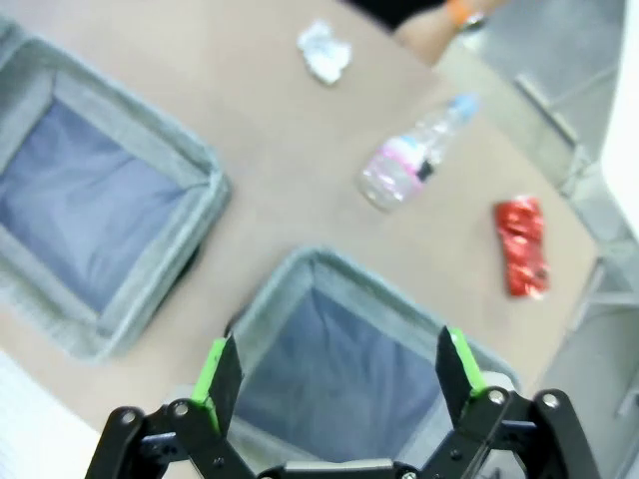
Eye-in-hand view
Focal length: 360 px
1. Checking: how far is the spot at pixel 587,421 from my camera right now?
Estimated at 152.6 cm.
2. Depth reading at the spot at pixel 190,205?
I'd estimate 34.5 cm.
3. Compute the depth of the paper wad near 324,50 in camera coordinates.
It's about 36.9 cm away.
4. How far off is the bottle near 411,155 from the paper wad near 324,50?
Around 15.5 cm.
